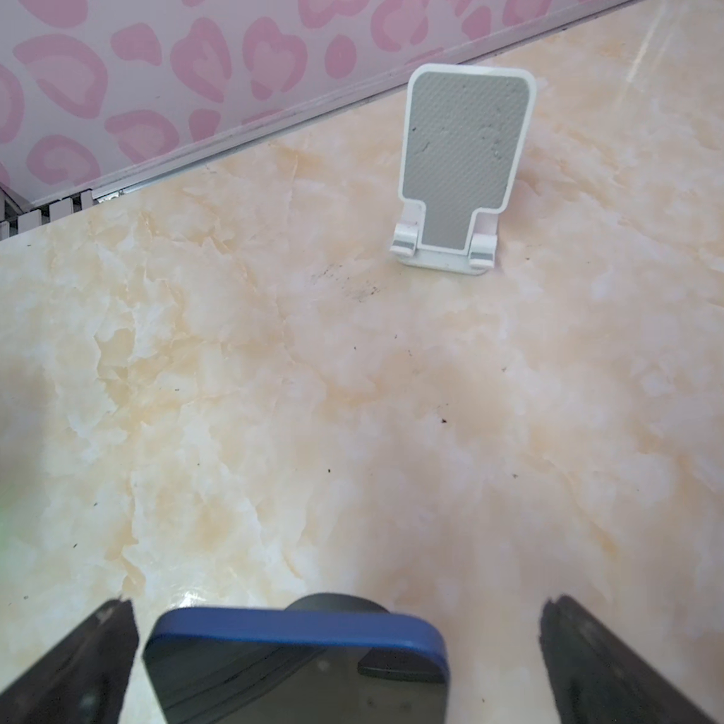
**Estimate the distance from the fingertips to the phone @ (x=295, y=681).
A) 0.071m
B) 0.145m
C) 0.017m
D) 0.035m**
C

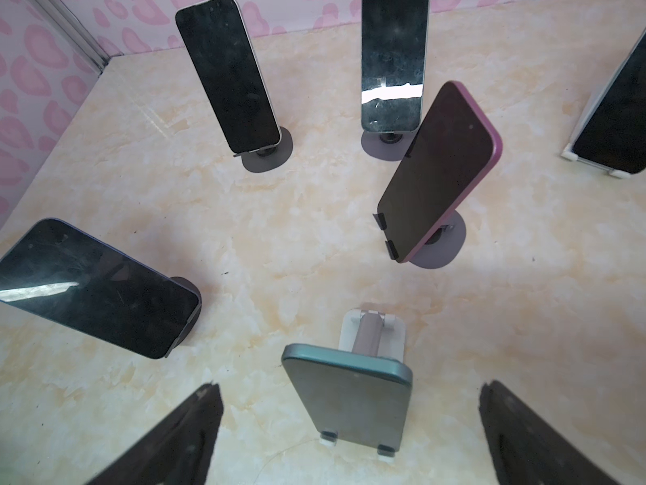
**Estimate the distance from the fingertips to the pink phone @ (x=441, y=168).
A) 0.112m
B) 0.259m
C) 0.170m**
C

